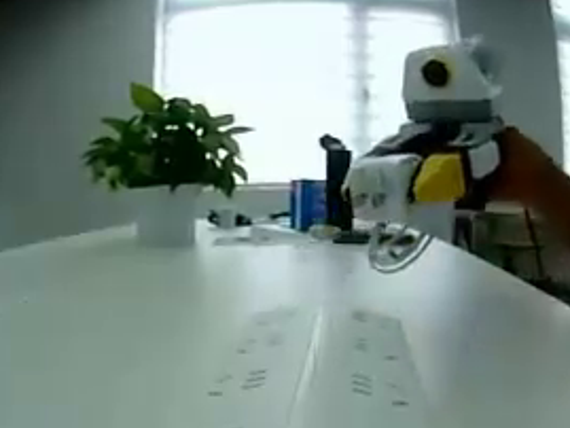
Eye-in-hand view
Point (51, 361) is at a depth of 26cm.
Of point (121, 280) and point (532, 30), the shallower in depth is point (121, 280).
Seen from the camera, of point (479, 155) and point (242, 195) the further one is point (242, 195).
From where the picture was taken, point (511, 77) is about 237cm away.
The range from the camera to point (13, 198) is 259cm.
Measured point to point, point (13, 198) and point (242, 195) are 153cm apart.
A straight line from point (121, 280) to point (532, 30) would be 280cm long.
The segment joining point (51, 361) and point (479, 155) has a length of 32cm.
